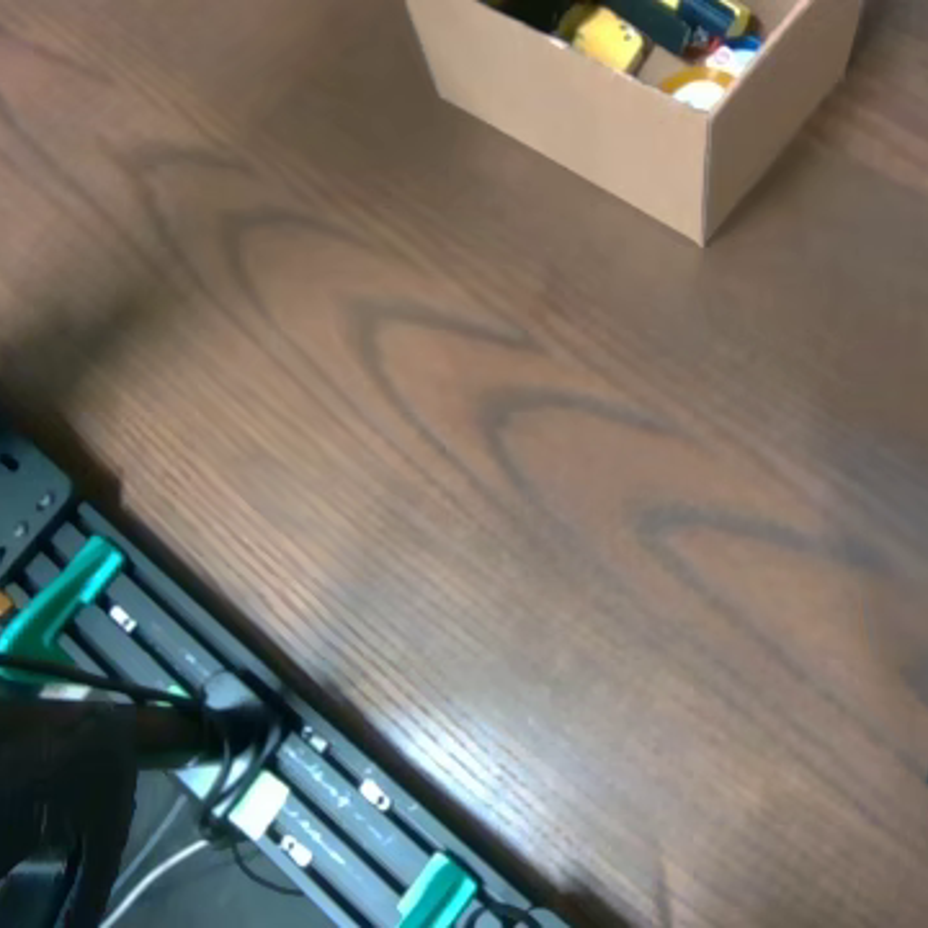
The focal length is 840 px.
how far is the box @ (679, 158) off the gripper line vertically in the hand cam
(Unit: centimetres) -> 3.8 centimeters up
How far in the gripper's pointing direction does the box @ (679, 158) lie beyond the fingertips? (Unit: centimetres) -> 34.1 centimeters
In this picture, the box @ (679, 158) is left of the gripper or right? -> Right
